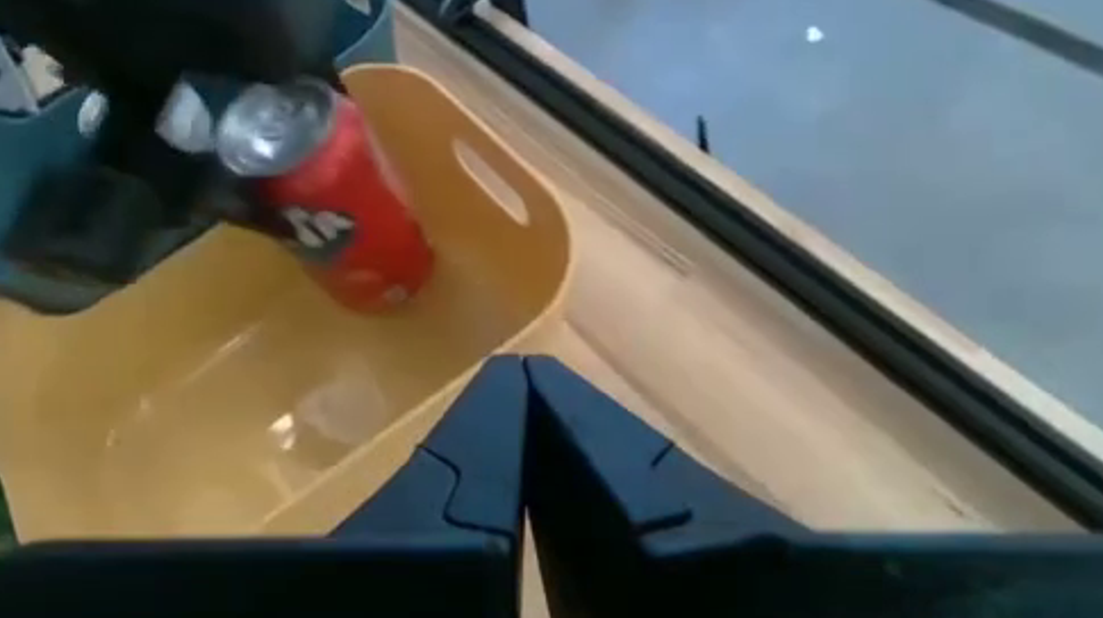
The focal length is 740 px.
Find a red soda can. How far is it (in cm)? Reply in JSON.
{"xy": [296, 144], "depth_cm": 27.6}
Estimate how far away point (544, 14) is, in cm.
184.1
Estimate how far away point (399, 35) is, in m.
0.571
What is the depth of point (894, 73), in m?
1.534
